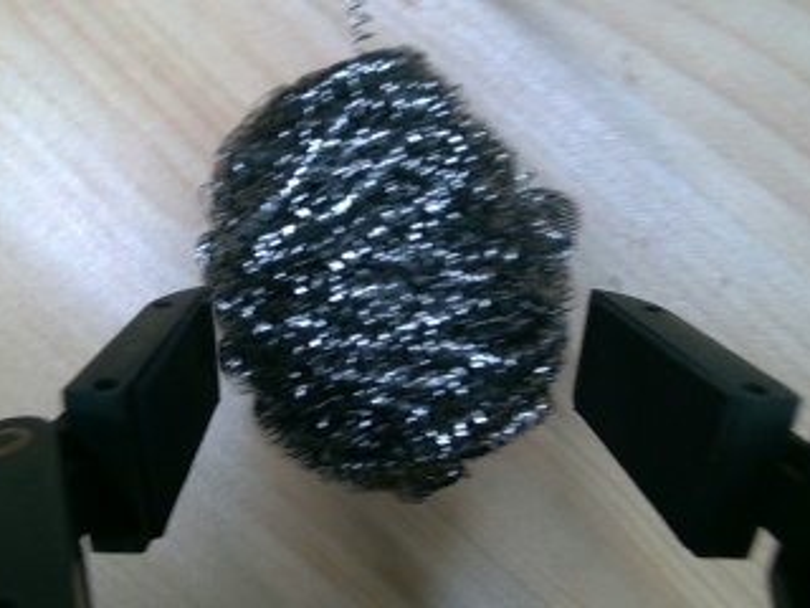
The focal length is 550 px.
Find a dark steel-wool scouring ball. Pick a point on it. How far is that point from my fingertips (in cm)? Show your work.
Where the fingertips would meet: at (394, 335), depth ≈ 11.2 cm
Dark steel-wool scouring ball: at (386, 247), depth ≈ 7.0 cm
Forward = object depth - fingertip depth = 7.0 - 11.2 = -4.2 cm
Right of the fingertips ≈ -0.4 cm
Down from the fingertips ≈ -1.4 cm
Distance = sqrt(forward^2 + right^2 + down^2) = sqrt((-4.2)^2 + (-0.4)^2 + (-1.4)^2) = 4.4 cm
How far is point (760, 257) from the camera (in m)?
0.114
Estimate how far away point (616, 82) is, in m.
0.112
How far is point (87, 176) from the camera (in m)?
0.116
